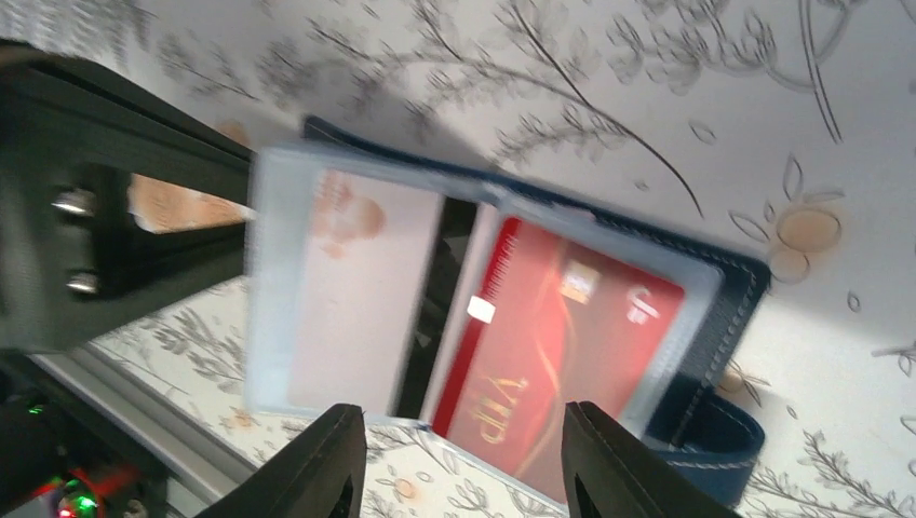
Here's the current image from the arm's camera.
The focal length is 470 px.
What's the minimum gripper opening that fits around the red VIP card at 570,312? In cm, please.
Approx. 5.3 centimetres.
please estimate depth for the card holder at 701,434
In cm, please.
Approx. 13.5 centimetres.
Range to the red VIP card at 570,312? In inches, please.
Approx. 5.3 inches.
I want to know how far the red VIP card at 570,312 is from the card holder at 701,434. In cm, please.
Approx. 5.3 centimetres.
